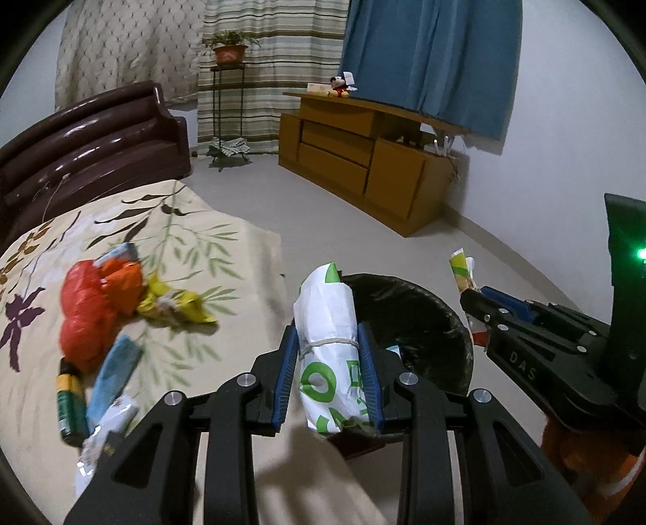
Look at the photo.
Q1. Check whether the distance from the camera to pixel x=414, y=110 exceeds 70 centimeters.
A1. Yes

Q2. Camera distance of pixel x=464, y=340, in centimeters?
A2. Approximately 29.3 centimeters.

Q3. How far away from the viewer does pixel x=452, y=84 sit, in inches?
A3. Estimated at 43.0 inches.

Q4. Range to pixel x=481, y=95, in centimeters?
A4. Its depth is about 101.9 centimeters.

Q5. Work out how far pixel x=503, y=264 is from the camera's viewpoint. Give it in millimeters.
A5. I'd estimate 1353 millimeters.

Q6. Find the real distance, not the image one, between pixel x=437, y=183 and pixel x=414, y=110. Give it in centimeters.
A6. Approximately 65.8 centimeters.

